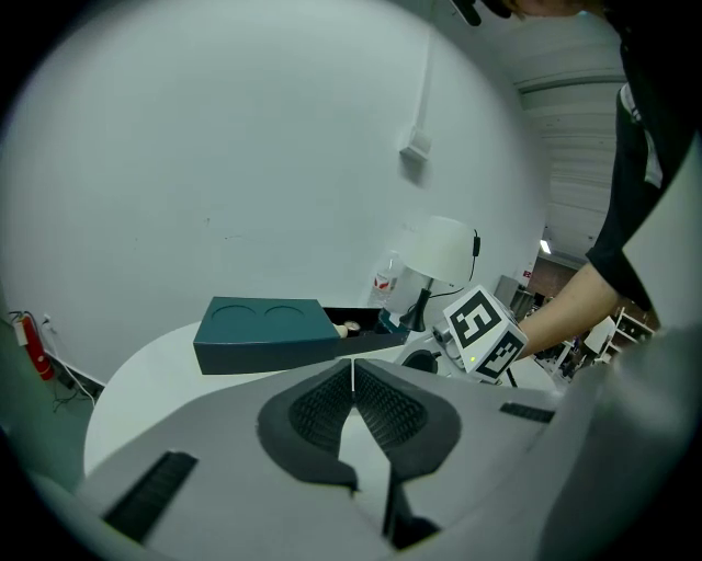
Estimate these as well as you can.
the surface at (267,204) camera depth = 14.8 in.
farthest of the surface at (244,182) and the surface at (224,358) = The surface at (244,182).
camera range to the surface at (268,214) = 15.1 in.
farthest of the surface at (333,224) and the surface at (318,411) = The surface at (333,224).
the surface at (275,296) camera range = 18.3 in.
